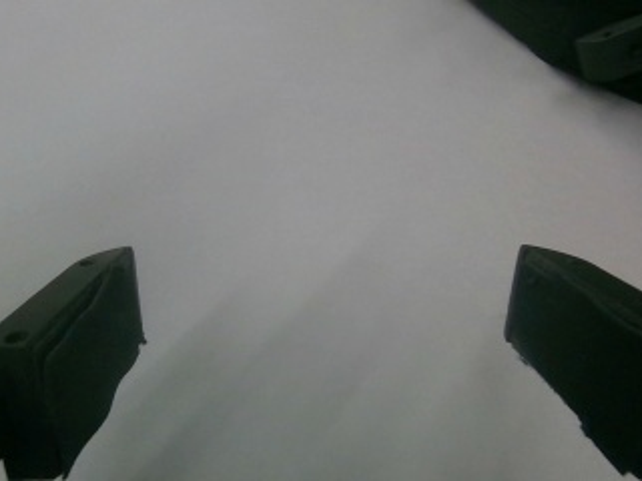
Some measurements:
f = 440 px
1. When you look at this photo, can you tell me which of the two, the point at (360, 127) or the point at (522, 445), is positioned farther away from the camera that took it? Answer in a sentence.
My answer is the point at (360, 127).
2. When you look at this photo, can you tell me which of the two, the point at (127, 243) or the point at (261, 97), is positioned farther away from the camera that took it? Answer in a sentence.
My answer is the point at (261, 97).
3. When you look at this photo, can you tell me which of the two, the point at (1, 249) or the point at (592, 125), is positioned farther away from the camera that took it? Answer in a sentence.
My answer is the point at (592, 125).
